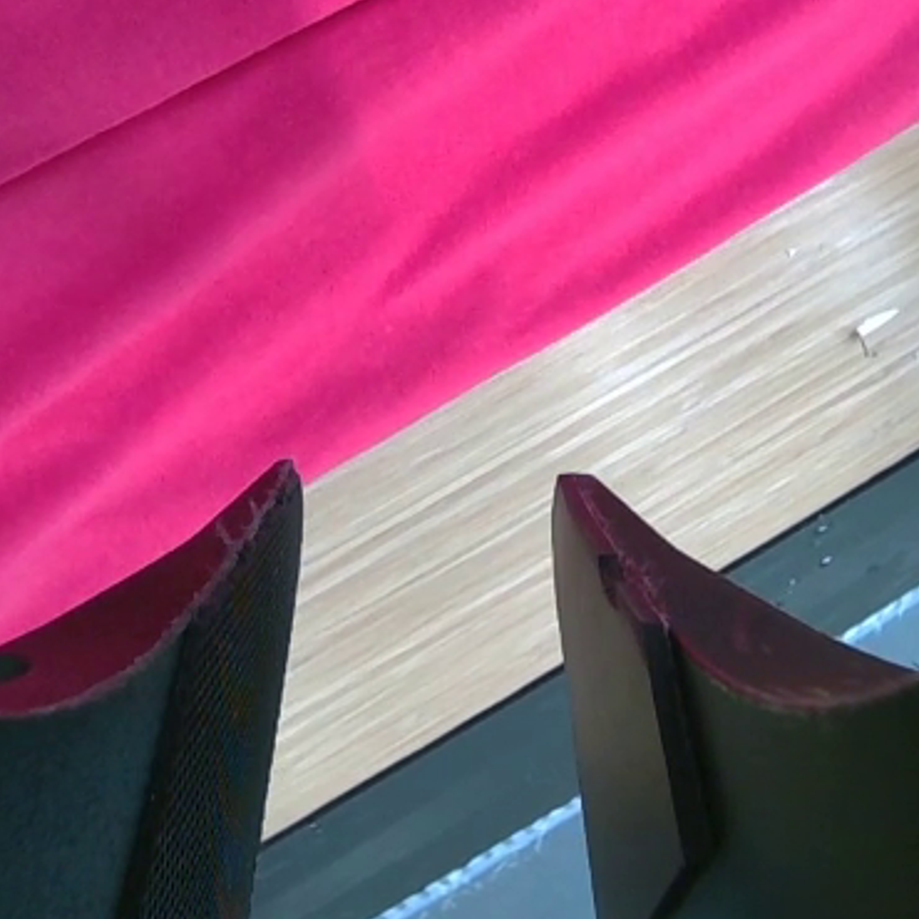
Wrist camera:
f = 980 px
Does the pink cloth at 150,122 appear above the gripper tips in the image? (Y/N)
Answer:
Y
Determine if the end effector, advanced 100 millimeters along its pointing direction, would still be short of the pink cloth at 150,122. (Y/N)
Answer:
N
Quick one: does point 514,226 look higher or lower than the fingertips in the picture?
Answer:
higher
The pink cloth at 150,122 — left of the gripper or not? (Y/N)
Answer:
Y
